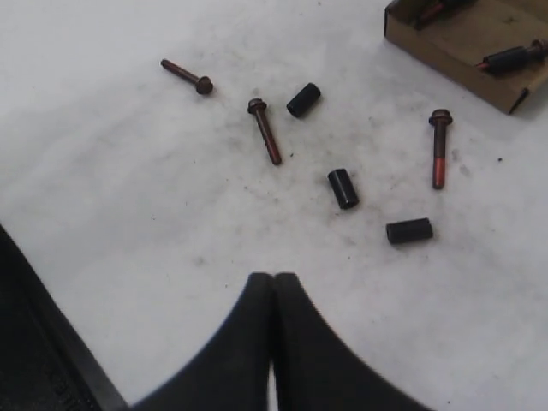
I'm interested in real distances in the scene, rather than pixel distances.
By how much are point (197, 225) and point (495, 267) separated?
0.850 feet

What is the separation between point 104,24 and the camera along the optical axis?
1.738ft

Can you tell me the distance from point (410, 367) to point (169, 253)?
0.745 ft

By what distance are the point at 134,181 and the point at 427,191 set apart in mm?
286

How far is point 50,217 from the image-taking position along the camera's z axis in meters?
0.43

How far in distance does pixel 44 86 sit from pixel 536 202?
1.751 feet

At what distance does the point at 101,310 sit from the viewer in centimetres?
38.6

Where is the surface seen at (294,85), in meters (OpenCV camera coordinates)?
(0.019, -0.107, 0.442)

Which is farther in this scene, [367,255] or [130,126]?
[130,126]

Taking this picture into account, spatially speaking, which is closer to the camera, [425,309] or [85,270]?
[425,309]

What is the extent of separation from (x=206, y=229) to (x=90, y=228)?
122 millimetres

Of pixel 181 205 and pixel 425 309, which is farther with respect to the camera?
pixel 181 205

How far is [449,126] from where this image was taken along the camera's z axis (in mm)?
392

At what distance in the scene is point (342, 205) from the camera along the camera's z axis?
371mm

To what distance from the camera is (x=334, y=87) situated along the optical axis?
431 millimetres

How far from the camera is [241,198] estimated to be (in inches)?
15.85

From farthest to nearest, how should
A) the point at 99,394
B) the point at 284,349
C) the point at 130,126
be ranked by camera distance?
1. the point at 130,126
2. the point at 99,394
3. the point at 284,349

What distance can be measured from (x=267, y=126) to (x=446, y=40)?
199 mm

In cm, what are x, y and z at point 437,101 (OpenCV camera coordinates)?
(15.5, -8.2, 40.4)

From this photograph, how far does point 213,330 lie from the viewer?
36.1 cm

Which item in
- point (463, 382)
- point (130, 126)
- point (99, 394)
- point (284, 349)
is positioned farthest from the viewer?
point (130, 126)

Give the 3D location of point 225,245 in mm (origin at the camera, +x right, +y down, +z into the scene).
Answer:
(-46, 53, 388)

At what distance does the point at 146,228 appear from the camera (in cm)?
41.0
